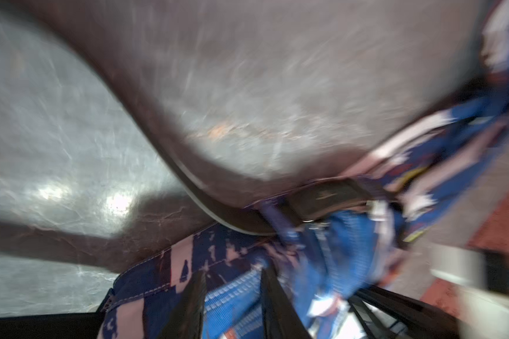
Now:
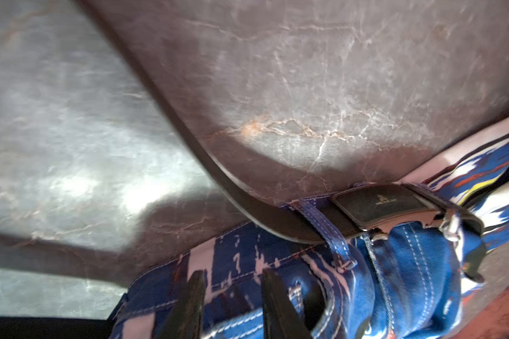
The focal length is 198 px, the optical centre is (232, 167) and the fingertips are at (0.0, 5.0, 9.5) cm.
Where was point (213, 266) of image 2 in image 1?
[192, 257]
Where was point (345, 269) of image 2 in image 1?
[295, 251]
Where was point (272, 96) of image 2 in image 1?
[232, 106]
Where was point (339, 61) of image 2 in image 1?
[284, 78]
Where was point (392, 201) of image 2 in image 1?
[332, 195]
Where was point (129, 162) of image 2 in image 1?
[116, 162]
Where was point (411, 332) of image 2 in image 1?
[354, 292]
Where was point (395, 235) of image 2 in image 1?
[338, 220]
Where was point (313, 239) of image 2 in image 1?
[269, 231]
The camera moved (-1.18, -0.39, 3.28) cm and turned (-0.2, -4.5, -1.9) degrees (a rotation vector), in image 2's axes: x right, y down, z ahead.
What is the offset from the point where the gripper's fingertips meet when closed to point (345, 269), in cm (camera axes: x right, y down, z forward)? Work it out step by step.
In image 1: (295, 251)
Lens distortion: small
Without the rotation = (295, 251) rotated by (0.2, 4.5, 1.9) degrees = (310, 255)
Parallax in x = 310 - 345 = -35 px
Pixels from centre = 310 - 232 = 78 px
Depth = (focal length · move right - pixels from centre · move ahead) / parallax = (198 · (-1.18) - 78 · 3.28) / (-35) = (-233.64 - 255.84) / (-35) = -489.48 / (-35) = 14.0 cm
Right of the camera ≈ 8.0 cm
Down from the camera ≈ 6.8 cm
Offset = (right, down, depth) - fingertips = (8.0, 6.8, 14.0) - (0.0, 5.0, 9.5) = (8.0, 1.8, 4.5) cm
Would the fingertips close on that exact spot? no
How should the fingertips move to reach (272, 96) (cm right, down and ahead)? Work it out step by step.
In image 1: (232, 106)
Lens distortion: small
Without the rotation = (232, 106) rotated by (0.2, 4.5, 1.9) degrees = (250, 105)
Parallax in x = 250 - 272 = -22 px
Pixels from centre = 250 - 232 = 18 px
Depth = (focal length · move right - pixels from centre · move ahead) / parallax = (198 · (-1.18) - 18 · 3.28) / (-22) = (-233.64 - 59.04) / (-22) = -292.68 / (-22) = 13.3 cm
Right of the camera ≈ 2.7 cm
Down from the camera ≈ -4.5 cm
Offset = (right, down, depth) - fingertips = (2.7, -4.5, 13.3) - (0.0, 5.0, 9.5) = (2.7, -9.5, 3.8) cm
Would the fingertips close on that exact spot? no
